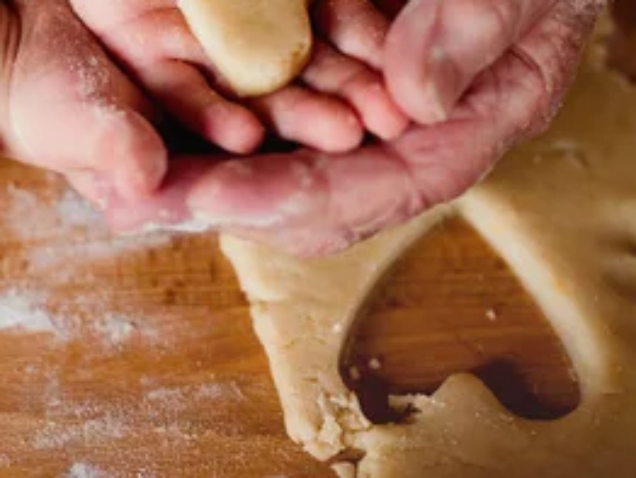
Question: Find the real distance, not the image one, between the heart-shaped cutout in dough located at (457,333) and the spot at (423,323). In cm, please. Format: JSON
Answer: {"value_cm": 1.0}

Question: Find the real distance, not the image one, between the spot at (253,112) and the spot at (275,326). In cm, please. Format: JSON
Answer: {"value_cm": 6.7}

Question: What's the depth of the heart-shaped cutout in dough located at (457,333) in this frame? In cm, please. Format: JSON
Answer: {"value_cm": 57.4}

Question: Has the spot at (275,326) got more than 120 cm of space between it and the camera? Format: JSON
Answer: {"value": false}

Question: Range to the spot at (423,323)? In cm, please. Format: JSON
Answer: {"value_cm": 57.6}

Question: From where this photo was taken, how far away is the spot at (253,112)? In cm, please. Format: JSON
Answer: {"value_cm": 53.9}

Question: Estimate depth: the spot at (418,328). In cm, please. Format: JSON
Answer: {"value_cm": 57.4}

